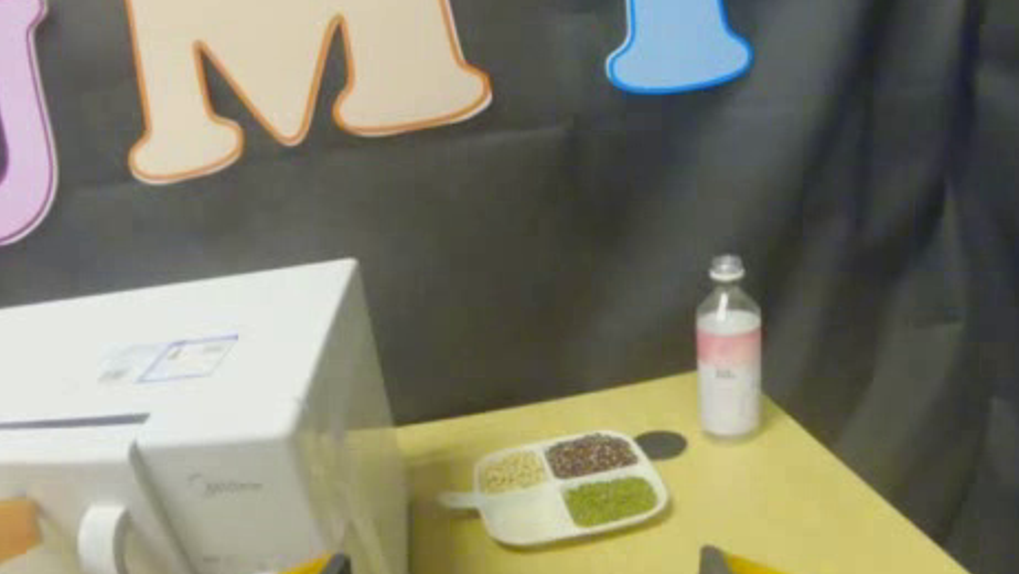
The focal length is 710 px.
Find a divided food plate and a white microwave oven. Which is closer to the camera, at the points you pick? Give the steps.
Divided food plate: pixel (565, 489), depth: about 57.8 cm
White microwave oven: pixel (173, 411), depth: about 30.0 cm
Compare the depths: 30.0 < 57.8
Closer: white microwave oven
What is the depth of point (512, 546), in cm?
52.4
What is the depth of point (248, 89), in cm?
60.6
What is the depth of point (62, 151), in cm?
59.8
